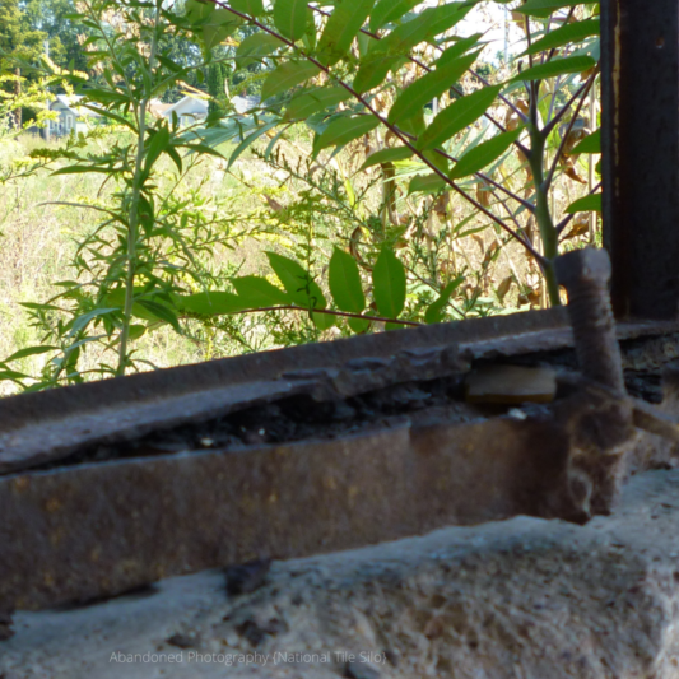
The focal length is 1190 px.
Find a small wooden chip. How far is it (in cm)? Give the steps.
Position in the image: (510, 385)
Edges: (464, 386), (556, 384)
Span in pixels = sqrt((556 - 464)^2 + (386 - 384)^2) = 92 px
True span ≈ 4.0 cm
Depth = focal length * true span / span in pixels = 1190 * 4.0 / 92 = 51.7 cm
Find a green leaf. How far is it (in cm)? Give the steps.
Position in the image: (429, 87)
Edges: (386, 120), (479, 50)
Span in pixels = sqrt((479 - 386)^2 + (120 - 50)^2) = 116 px
True span ≈ 7.1 cm
Depth = focal length * true span / span in pixels = 1190 * 7.1 / 116 = 72.8 cm
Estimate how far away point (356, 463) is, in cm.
47.2
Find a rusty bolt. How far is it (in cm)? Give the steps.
Position in the image: (591, 315)
Edges: (578, 250), (609, 387)
Span in pixels = sqrt((609 - 578)^2 + (387 - 250)^2) = 140 px
True span ≈ 5.5 cm
Depth = focal length * true span / span in pixels = 1190 * 5.5 / 140 = 46.8 cm
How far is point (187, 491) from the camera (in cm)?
45.1
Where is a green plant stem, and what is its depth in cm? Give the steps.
Position in the image: (543, 207)
Edges: (533, 100), (556, 306)
Span in pixels = sqrt((556 - 533)^2 + (306 - 100)^2) = 207 px
True span ≈ 14.3 cm
Depth = focal length * true span / span in pixels = 1190 * 14.3 / 207 = 82.2 cm
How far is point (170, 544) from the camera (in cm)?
45.1
